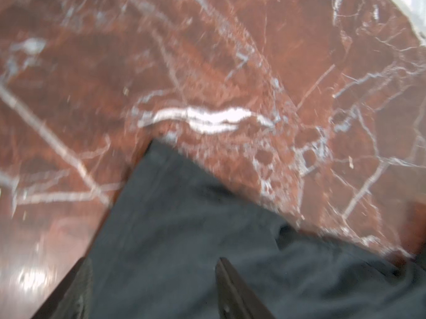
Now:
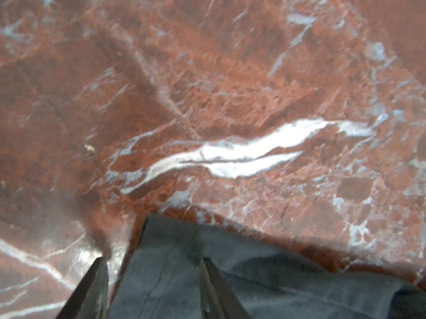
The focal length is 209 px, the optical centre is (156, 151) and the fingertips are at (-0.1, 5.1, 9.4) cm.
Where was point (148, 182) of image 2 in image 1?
[154, 122]
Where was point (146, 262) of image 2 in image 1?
[146, 170]
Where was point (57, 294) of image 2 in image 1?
[79, 186]
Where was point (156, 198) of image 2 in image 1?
[157, 134]
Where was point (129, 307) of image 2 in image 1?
[127, 204]
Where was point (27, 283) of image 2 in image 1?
[61, 171]
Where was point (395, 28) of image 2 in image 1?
[283, 74]
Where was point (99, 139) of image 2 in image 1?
[132, 88]
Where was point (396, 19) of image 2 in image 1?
[283, 70]
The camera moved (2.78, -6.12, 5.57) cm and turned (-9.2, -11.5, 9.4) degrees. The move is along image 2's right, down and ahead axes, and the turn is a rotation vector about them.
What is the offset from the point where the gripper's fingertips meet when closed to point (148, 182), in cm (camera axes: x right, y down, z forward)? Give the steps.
Same point in image 1: (154, 122)
Lens distortion: small
Corrected for the turn = (154, 122) rotated by (9.2, 11.5, -9.4) degrees = (189, 83)
Parallax in y = 83 - 182 = -99 px
Pixels from centre = 83 - 151 = -68 px
Depth = (focal length * move down - pixels from centre * move ahead) / parallax = (209 * (-6.12) - (-68) * 5.57) / (-99) = (-1279.08 - (-378.76)) / (-99) = -900.32 / (-99) = 9.1 cm
Right of the camera ≈ -0.4 cm
Down from the camera ≈ 1.2 cm
From the fingertips = (right, down, depth) - fingertips = (-0.4, 1.2, 9.1) - (-0.1, 5.1, 9.4) = (-0.3, -3.9, -0.3) cm
Between the fingers? no
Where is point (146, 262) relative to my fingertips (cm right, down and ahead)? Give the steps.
Same point in image 1: (146, 170)
Lens distortion: small
Corrected for the turn = (146, 170) rotated by (9.2, 11.5, -9.4) degrees = (189, 134)
Parallax in y = 134 - 262 = -128 px
Pixels from centre = 134 - 151 = -17 px
Depth = (focal length * move down - pixels from centre * move ahead) / parallax = (209 * (-6.12) - (-17) * 5.57) / (-128) = (-1279.08 - (-94.69)) / (-128) = -1184.39 / (-128) = 9.3 cm
Right of the camera ≈ -0.4 cm
Down from the camera ≈ 4.6 cm
From the fingertips = (right, down, depth) - fingertips = (-0.4, 4.6, 9.3) - (-0.1, 5.1, 9.4) = (-0.3, -0.5, -0.1) cm
Between the fingers? yes
